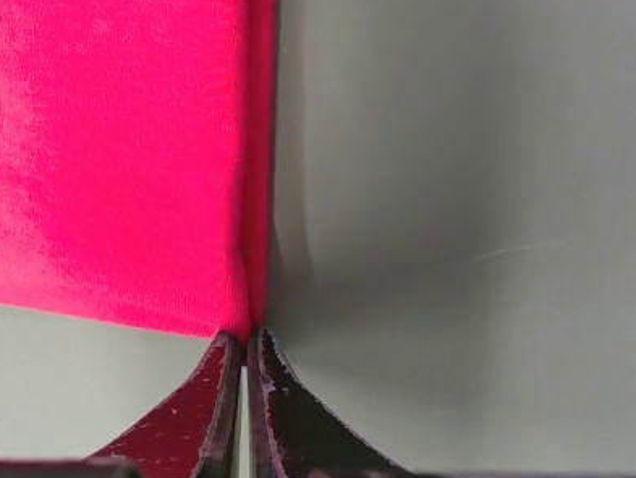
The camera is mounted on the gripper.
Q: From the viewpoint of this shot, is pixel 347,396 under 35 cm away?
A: yes
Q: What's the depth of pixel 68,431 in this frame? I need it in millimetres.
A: 184 mm
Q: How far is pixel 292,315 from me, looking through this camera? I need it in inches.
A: 5.7 in
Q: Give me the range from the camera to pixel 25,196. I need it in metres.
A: 0.139 m
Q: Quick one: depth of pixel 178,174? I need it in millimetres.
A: 129 mm
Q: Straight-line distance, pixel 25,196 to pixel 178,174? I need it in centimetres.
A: 3.9 cm
